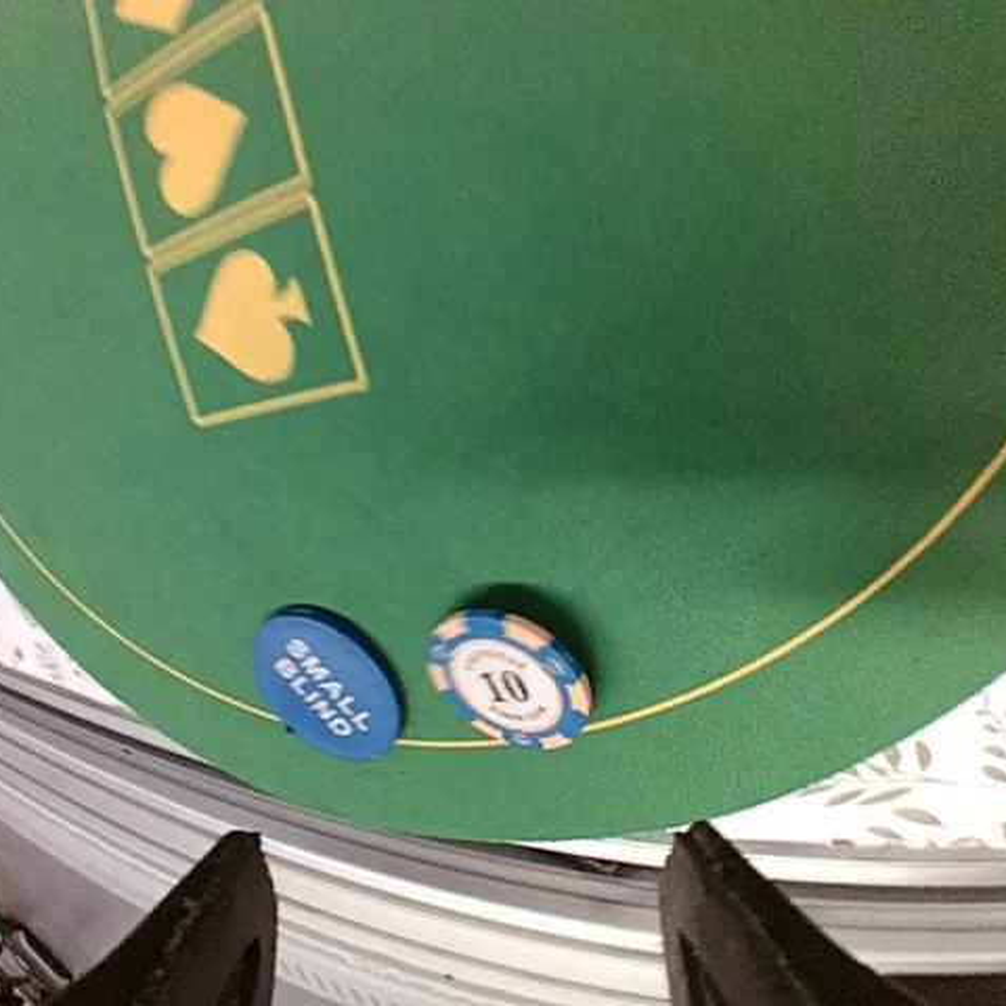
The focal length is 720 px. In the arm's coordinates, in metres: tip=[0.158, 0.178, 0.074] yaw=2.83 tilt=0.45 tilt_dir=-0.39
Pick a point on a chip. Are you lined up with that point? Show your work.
Chip: pixel (499, 665)
Going straight down, the gripper lands at: (596, 634)
Error right in the picture ≈ -0.021 m
Error up in the picture ≈ -0.012 m
Picture right, in the arm's axes = (cos(yaw), sin(yaw)) = (cos(2.83), sin(2.83)) = (-0.952, 0.307)
Picture up, in the arm's axes = (-sin(yaw), cos(yaw)) = (-0.307, -0.952)
Move = error right × picture right + error up × picture up = -0.021 × (-0.952, 0.307) + (-0.012) × (-0.307, -0.952) = (0.024, 0.005) m
Goal = tip + move = (0.158, 0.178) + (0.024, 0.005) = (0.182, 0.183) m
Distance to move = √(0.024² + 0.005²) = 0.025 m
Lined up (within 0.02 m)? 0.025 ≥ 0.02, so no
